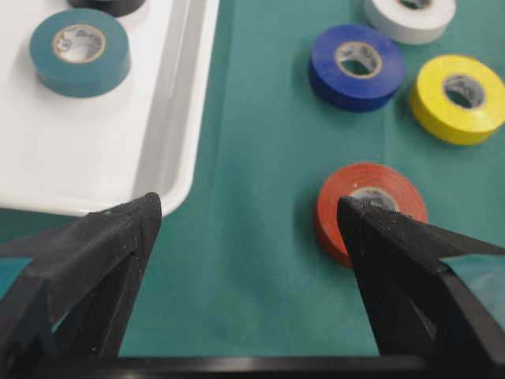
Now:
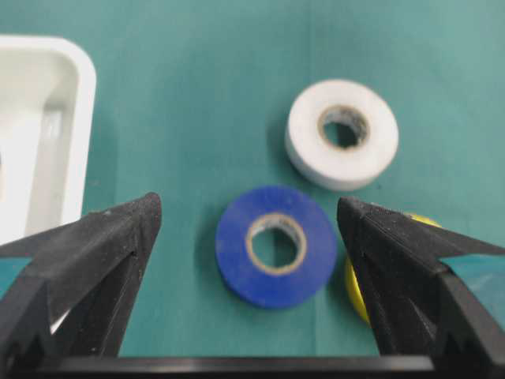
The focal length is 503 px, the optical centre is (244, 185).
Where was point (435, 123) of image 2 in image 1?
[483, 12]
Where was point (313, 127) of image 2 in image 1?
out of view
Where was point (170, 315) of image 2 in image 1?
[272, 104]
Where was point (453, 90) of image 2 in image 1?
out of view
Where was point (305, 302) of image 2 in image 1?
[376, 111]
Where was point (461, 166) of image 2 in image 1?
[503, 41]
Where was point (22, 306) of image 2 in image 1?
on the gripper
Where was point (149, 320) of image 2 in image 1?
[255, 105]
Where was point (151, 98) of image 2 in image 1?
out of view
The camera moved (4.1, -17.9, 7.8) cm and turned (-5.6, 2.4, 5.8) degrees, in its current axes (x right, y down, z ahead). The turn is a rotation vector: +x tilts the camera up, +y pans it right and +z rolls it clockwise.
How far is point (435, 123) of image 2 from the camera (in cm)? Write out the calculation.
Same point in image 1: (483, 12)
Lens distortion: small
Corrected for the turn = (483, 12) rotated by (5.6, -2.4, -5.8) degrees = (446, -64)
Disparity in y = -64 - 123 = -187 px
Pixels from centre = -64 - 185 = -249 px
Depth = (focal length * move down - pixels from centre * move ahead) / disparity = (503 * (-17.9) - (-249) * 7.8) / (-187) = (-9003.7 - (-1942.2)) / (-187) = -7061.5 / (-187) = 37.8 cm
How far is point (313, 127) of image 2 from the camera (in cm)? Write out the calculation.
Same point in image 1: out of view, so can't triangulate
Depth by eye ≈ 33.9 cm
